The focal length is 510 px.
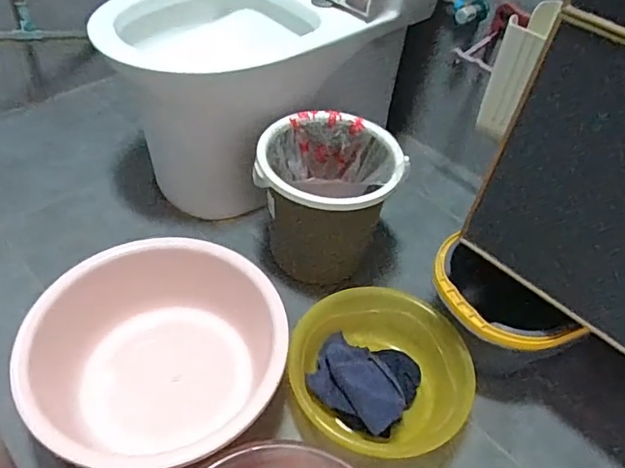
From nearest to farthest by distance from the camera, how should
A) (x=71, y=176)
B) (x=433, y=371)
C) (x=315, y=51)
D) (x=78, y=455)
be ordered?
(x=78, y=455), (x=433, y=371), (x=315, y=51), (x=71, y=176)

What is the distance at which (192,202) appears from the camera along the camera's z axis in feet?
3.556

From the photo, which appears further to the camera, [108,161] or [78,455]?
[108,161]

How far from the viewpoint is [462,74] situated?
1.177 meters

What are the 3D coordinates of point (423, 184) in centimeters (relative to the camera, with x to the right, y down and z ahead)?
(26.9, -12.0, 123.2)

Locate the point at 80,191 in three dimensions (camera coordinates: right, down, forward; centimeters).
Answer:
(-51.1, -9.3, 112.2)

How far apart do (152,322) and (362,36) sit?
681 millimetres

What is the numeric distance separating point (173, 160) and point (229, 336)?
388mm

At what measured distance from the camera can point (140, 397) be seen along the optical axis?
86.4cm

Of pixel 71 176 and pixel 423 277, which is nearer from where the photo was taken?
pixel 423 277

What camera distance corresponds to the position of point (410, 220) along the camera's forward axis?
1168 mm

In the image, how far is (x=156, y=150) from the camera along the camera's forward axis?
1.049 m

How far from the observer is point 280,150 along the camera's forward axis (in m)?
0.944

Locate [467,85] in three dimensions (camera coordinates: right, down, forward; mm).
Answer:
(361, -347, 1184)

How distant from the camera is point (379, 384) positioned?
32.61 inches

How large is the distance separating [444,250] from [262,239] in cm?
39.9

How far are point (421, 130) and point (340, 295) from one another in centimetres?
56.8

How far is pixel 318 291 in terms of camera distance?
1.020m

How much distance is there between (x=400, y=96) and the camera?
4.145 feet

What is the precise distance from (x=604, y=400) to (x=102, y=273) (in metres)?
0.899

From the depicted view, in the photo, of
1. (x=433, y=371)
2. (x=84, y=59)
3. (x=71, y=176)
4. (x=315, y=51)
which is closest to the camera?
(x=433, y=371)

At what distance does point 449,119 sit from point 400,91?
5.46 inches

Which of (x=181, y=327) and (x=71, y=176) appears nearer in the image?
(x=181, y=327)
